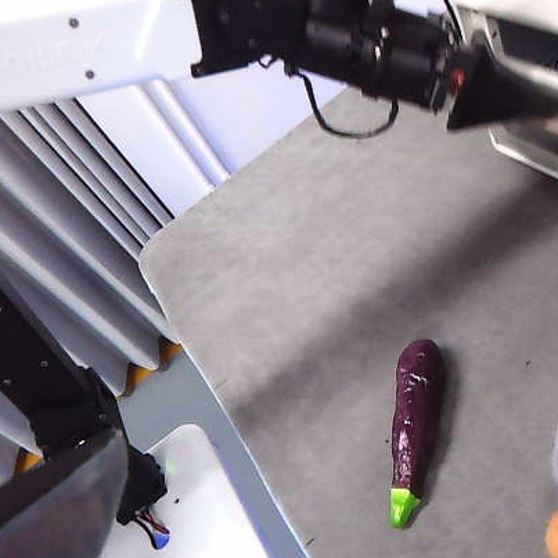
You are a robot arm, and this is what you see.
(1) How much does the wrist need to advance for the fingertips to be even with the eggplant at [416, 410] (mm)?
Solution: 364 millimeters
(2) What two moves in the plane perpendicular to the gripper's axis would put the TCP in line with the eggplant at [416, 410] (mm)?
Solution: right 57 millimeters; down 189 millimeters
